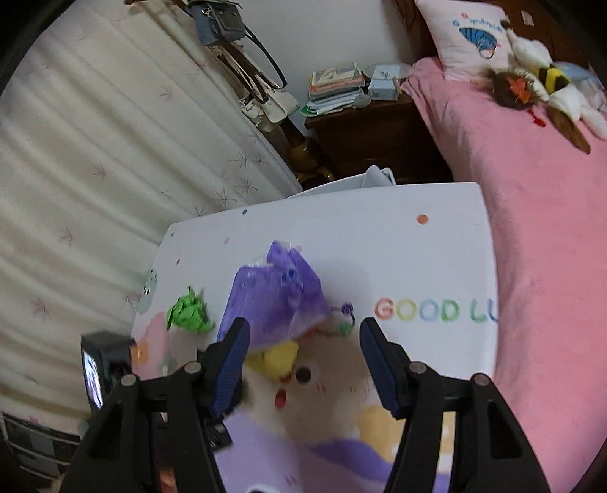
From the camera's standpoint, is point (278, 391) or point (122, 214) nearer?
point (278, 391)

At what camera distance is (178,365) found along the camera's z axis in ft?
0.997

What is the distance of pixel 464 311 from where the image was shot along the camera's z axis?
0.551 ft

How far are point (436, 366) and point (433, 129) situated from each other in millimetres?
719

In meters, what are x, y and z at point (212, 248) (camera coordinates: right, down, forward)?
(-0.161, -0.021, 0.384)

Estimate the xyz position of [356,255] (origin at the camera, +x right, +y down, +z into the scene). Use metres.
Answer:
(0.057, -0.005, 0.247)

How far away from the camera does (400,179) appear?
909 millimetres

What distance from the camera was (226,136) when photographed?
2.245ft

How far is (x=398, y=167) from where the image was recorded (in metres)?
0.867

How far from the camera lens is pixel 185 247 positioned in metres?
0.439

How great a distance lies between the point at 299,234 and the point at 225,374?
0.238 meters

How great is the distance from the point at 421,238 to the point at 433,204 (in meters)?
0.046

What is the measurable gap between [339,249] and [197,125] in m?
0.627

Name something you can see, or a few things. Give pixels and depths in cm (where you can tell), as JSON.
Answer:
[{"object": "yellow wad", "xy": [278, 358], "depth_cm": 19.4}, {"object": "purple wrapper", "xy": [276, 300]}]

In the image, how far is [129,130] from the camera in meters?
0.390

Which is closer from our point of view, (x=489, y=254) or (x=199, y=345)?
(x=489, y=254)

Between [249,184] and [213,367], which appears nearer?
[213,367]

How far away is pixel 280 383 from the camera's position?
22.0 centimetres
